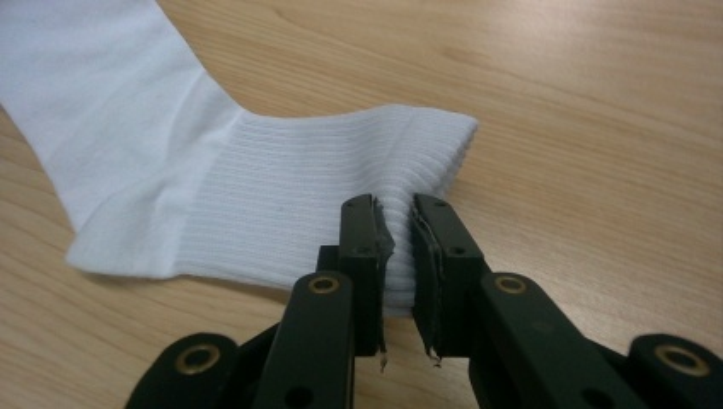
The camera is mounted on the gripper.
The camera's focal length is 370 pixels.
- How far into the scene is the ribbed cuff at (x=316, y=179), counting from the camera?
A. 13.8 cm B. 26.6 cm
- A.
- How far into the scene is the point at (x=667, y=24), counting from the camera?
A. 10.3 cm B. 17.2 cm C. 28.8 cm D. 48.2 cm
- B.
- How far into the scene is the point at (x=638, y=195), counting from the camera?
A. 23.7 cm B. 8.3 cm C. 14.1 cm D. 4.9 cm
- C.
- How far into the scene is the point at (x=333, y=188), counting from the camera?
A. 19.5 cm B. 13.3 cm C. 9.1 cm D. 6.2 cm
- B.
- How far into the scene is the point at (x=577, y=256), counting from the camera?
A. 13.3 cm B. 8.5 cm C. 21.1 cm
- A.
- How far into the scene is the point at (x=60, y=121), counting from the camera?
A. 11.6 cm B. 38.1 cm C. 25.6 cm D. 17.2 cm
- D.
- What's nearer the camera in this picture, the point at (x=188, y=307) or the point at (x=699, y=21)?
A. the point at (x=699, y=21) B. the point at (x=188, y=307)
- B.
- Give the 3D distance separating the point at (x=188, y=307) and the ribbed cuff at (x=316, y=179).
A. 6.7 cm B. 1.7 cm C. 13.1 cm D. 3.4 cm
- A.
